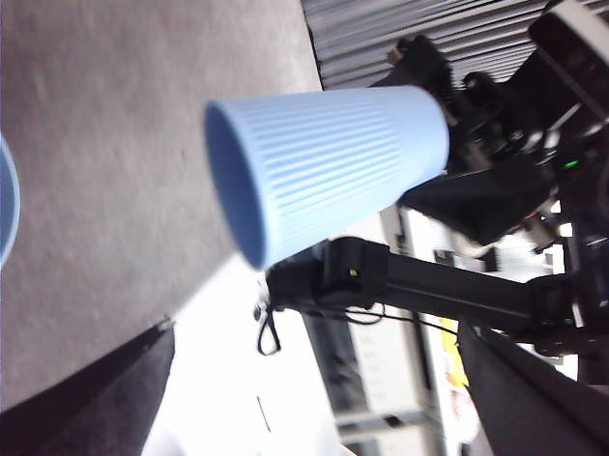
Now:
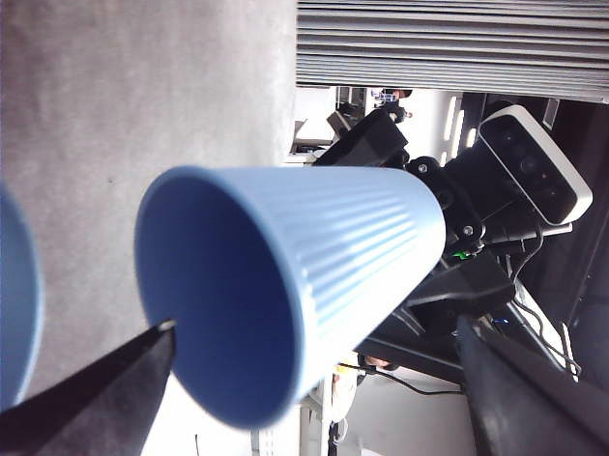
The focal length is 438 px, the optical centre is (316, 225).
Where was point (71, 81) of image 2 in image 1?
[64, 70]
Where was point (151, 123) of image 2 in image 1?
[150, 109]
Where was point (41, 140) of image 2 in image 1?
[44, 112]
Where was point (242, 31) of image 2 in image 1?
[238, 39]
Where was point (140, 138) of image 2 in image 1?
[142, 120]
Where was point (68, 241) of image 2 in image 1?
[83, 194]
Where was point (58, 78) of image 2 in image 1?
[52, 67]
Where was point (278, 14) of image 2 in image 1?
[283, 29]
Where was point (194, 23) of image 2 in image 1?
[181, 31]
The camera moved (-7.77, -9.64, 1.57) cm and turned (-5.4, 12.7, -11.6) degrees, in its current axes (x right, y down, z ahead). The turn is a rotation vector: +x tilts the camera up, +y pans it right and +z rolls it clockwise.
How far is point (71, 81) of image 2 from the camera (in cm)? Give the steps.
Same point in image 1: (64, 70)
Lens distortion: small
With the camera's turn undone = (64, 70) rotated by (5.4, -12.7, 11.6) degrees = (-51, -80)
Disparity in y = -80 - 81 = -161 px
Pixels from centre = -80 - 225 = -305 px
Depth = (focal length * move down - pixels from centre * move ahead) / disparity = (438 * (-9.64) - (-305) * 1.57) / (-161) = (-4222.32 - (-478.85)) / (-161) = -3743.47 / (-161) = 23.3 cm
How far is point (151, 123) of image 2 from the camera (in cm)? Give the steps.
Same point in image 1: (150, 109)
Lens distortion: small
With the camera's turn undone = (150, 109) rotated by (5.4, -12.7, 11.6) degrees = (56, 0)
Disparity in y = 0 - 123 = -123 px
Pixels from centre = 0 - 225 = -225 px
Depth = (focal length * move down - pixels from centre * move ahead) / disparity = (438 * (-9.64) - (-225) * 1.57) / (-123) = (-4222.32 - (-353.25)) / (-123) = -3869.07 / (-123) = 31.5 cm
